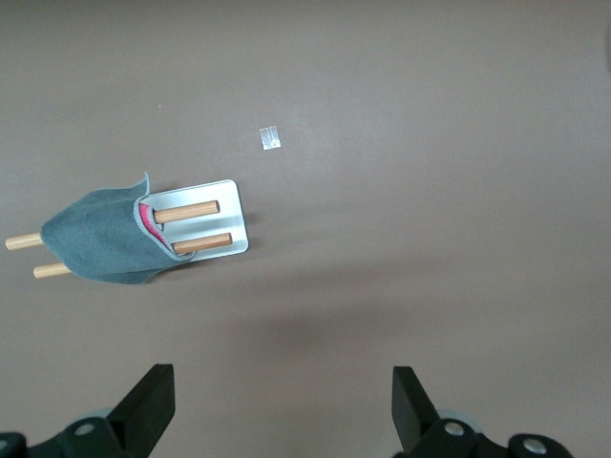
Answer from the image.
the cloth at 100,238 fingertip range - 0.322 m
the wooden rod at 217,240 up/down from approach axis (gripper frame) - up 0.028 m
the wooden rod at 217,240 side relative to gripper (left/right) - left
the wooden rod at 217,240 ahead of fingertips along the gripper's axis - 0.281 m
